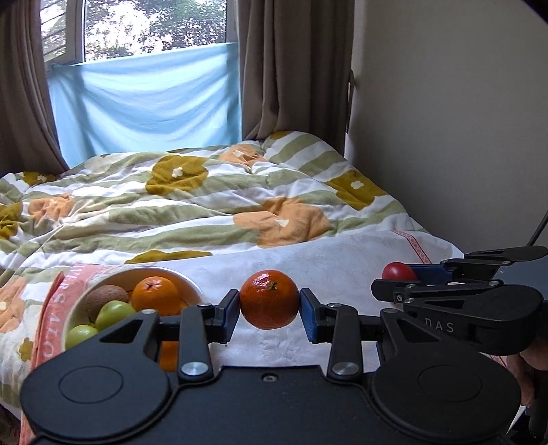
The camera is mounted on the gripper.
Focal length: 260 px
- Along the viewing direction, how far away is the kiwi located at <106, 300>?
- 260 millimetres
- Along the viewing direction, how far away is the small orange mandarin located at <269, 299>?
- 139 millimetres
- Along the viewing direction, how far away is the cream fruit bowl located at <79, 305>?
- 263 millimetres
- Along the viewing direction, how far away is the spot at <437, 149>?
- 806 millimetres
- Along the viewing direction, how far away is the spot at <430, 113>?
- 789 millimetres
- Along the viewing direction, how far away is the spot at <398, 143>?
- 1022 millimetres
